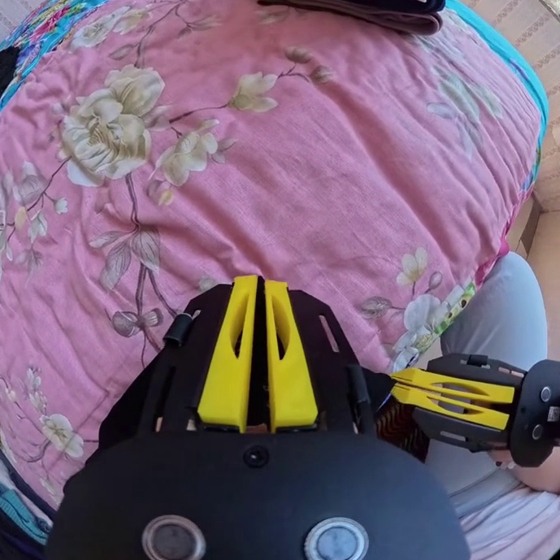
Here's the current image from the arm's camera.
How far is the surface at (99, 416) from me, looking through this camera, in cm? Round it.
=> 20
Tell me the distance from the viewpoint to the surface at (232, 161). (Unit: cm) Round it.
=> 20
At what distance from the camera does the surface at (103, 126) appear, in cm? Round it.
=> 20
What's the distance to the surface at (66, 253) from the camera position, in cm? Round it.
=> 20
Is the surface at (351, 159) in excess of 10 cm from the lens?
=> Yes.
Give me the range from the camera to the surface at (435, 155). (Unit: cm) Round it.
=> 21
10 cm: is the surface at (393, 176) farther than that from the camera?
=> Yes.
